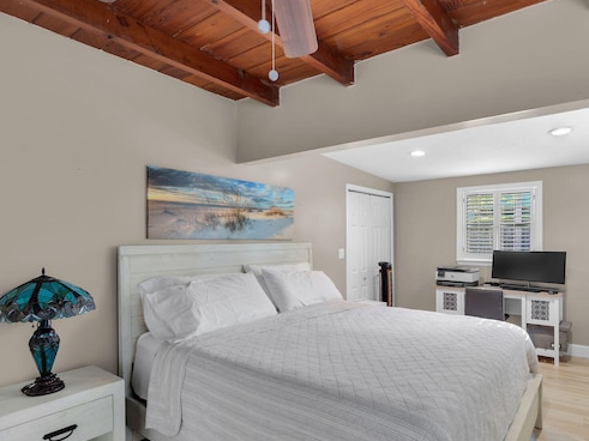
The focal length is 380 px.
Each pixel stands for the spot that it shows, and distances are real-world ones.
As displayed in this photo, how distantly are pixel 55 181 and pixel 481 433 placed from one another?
251 cm

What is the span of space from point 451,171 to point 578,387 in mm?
2619

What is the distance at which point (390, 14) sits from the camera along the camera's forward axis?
83.4 inches

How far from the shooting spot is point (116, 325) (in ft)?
8.20

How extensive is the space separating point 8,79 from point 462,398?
2.71m

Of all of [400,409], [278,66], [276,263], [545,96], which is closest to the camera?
[400,409]

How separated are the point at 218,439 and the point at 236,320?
0.86 metres

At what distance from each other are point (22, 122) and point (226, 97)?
152 cm

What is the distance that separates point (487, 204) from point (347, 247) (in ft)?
6.29

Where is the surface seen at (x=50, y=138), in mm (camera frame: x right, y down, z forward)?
(-1397, -470, 2269)

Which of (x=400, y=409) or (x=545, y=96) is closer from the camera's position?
(x=400, y=409)

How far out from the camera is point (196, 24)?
227 cm

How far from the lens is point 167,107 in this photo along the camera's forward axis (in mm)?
2849

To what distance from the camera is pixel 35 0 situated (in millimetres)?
1856

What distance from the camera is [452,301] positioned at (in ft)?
14.9

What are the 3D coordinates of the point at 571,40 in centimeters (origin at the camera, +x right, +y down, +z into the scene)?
(136, -88, 181)

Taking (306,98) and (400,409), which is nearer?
(400,409)

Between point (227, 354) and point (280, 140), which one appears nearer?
point (227, 354)

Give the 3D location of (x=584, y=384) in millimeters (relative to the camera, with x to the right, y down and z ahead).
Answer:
(2612, 1473, 3230)

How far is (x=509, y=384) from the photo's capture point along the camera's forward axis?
182 cm

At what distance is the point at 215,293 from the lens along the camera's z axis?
2.53 metres

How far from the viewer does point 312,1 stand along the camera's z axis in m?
2.01

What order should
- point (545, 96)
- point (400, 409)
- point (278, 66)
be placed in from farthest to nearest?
point (278, 66), point (545, 96), point (400, 409)
